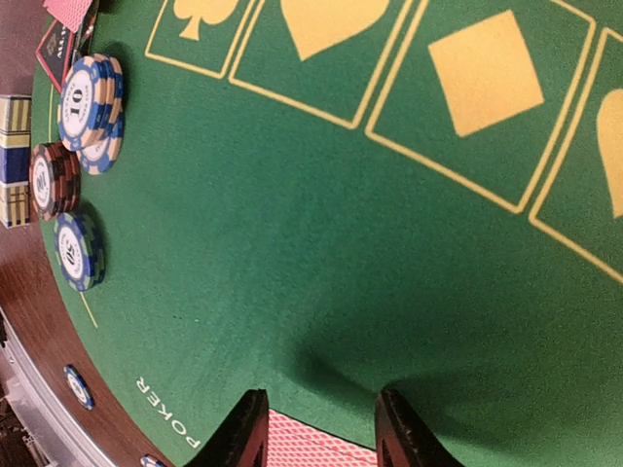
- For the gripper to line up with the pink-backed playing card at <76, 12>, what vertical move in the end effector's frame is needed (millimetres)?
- I'd say 137 mm up.
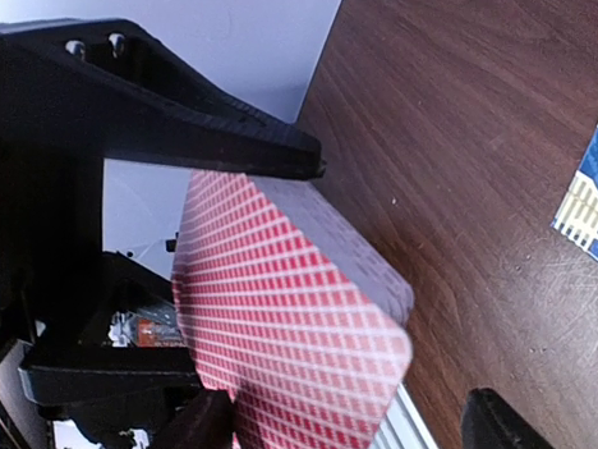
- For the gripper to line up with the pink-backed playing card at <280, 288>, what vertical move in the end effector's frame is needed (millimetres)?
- I'd say 40 mm up.
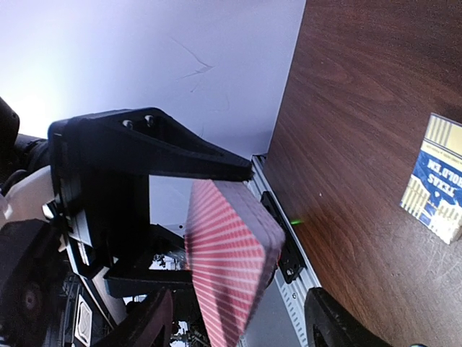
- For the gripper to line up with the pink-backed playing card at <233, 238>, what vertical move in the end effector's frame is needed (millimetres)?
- I'd say 32 mm up.
